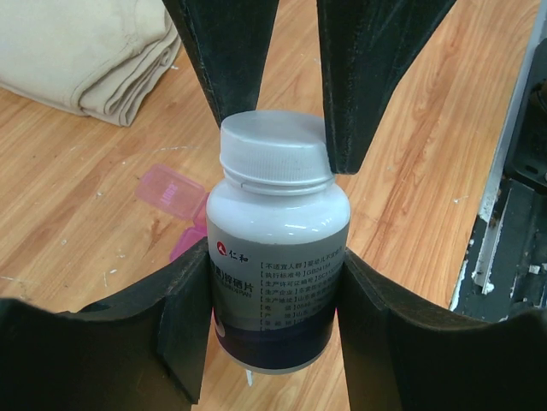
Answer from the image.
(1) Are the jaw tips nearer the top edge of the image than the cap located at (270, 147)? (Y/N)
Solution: N.
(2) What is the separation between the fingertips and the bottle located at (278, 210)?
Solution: My estimate: 2.2 in.
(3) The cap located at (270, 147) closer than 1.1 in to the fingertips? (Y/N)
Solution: N.
